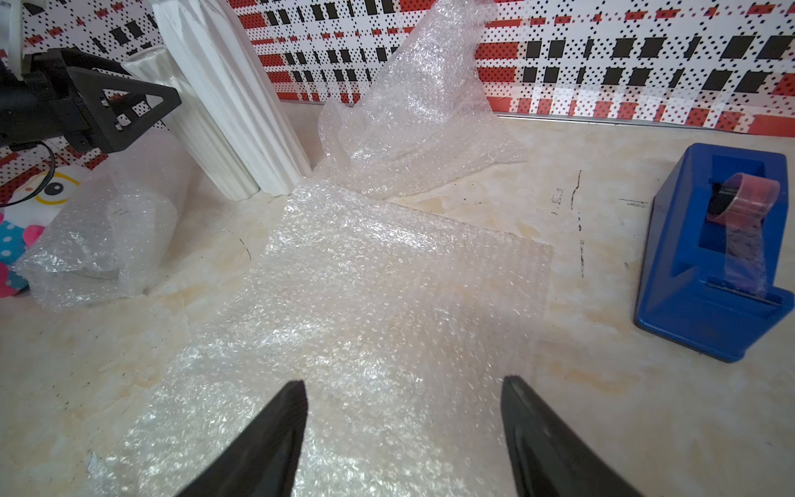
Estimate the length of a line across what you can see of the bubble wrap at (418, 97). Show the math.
Actual span ≈ 25.8 cm
Opposite edges: (319, 117), (482, 85)
Span in the image = √((482 - 319)² + (117 - 85)²) = 166 px
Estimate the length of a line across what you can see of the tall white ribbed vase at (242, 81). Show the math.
Actual span ≈ 7.8 cm
Opposite edges: (205, 105), (263, 68)
Span in the image = √((263 - 205)² + (105 - 68)²) = 69 px
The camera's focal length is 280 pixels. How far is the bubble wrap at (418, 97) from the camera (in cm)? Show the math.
Distance from the camera = focal length · actual span / span in the image = 280 · 25.8 / 166 = 43.5 cm
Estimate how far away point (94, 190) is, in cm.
34.8
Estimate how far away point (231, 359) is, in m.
0.276
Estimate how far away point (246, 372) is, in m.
0.264
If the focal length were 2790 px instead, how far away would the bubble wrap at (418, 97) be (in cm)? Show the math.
Distance from the camera = focal length · actual span / span in the image = 2790 · 25.8 / 166 = 433.6 cm
